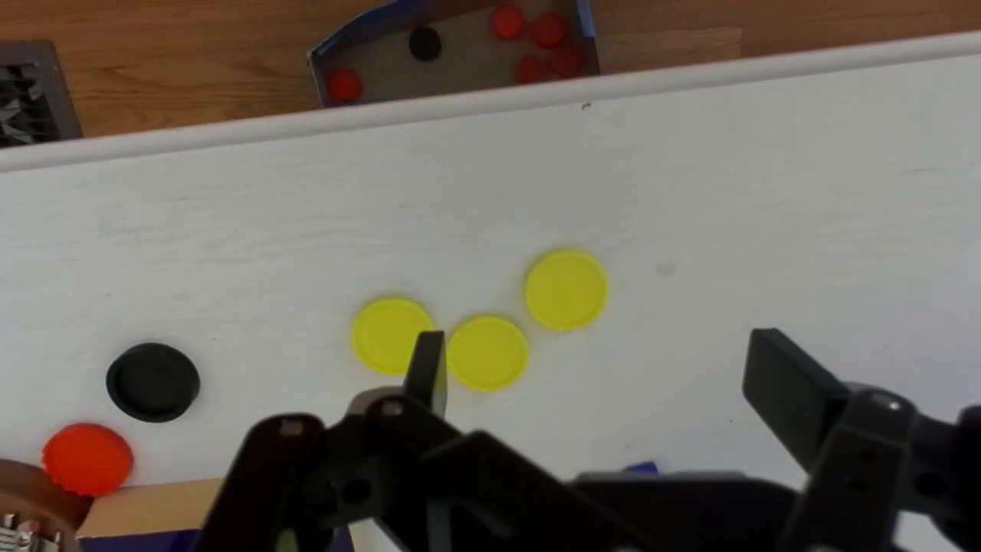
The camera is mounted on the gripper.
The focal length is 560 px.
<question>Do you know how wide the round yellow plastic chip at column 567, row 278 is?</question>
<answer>~0.032 m.</answer>
